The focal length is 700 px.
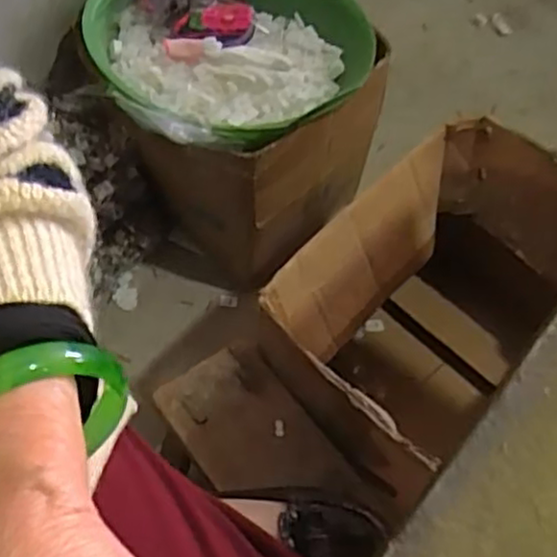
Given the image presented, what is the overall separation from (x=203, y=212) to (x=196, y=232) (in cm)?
6.0

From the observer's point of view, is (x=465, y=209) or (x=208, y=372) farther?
(x=465, y=209)

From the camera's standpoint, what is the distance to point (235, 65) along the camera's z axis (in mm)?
899

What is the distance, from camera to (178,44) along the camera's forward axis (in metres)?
0.915

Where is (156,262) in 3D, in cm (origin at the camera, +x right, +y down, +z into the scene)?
(-19.6, -2.6, 109.4)

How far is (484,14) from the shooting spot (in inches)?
55.47

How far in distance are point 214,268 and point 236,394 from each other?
33.5 cm

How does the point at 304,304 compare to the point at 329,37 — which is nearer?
the point at 304,304

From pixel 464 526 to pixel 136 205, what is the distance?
812 millimetres

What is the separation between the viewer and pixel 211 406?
0.779m

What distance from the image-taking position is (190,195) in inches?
37.83

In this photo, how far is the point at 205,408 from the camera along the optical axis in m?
0.778

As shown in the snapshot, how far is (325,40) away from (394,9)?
0.515 meters

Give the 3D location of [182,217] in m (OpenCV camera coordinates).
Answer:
(-0.142, -0.091, 1.016)

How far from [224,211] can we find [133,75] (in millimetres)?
222

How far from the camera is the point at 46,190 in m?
0.259

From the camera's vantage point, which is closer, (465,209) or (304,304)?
(304,304)

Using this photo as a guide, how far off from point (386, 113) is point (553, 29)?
1.420ft

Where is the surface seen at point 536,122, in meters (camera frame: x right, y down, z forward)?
(0.483, -0.301, 1.390)

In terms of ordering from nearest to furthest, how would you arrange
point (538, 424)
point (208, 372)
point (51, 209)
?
point (51, 209) → point (538, 424) → point (208, 372)

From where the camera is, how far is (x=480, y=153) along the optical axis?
0.909 meters

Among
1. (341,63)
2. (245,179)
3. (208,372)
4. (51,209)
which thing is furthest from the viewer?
(341,63)

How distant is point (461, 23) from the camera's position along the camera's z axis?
1.406 meters
